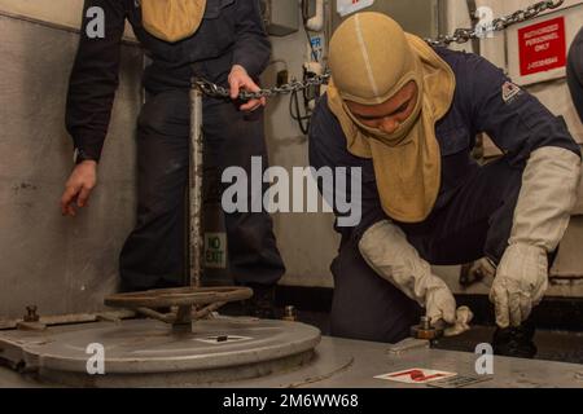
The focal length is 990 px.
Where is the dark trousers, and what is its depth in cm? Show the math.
Pixel: (171, 185)
Edge pixels: (184, 89), (184, 281)
Apparent size = 281 − 89 = 192 px
True size ≈ 74.3 cm
Depth = focal length × true size ÷ apparent size = 990 × 74.3 ÷ 192 = 383.1 cm
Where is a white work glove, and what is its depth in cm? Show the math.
Pixel: (407, 271)
Edge pixels: (368, 229), (455, 321)
Apparent size = √((455 − 368)² + (321 − 229)²) = 127 px
True size ≈ 40.7 cm
Depth = focal length × true size ÷ apparent size = 990 × 40.7 ÷ 127 = 317.3 cm
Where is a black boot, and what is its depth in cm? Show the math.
Pixel: (516, 342)
Edge pixels: (492, 344), (533, 340)
Apparent size = √((533 − 492)² + (344 − 340)²) = 41 px
True size ≈ 13.0 cm
Depth = focal length × true size ÷ apparent size = 990 × 13.0 ÷ 41 = 313.9 cm
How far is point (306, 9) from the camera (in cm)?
496.9
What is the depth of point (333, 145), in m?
3.362
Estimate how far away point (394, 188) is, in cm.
322.5
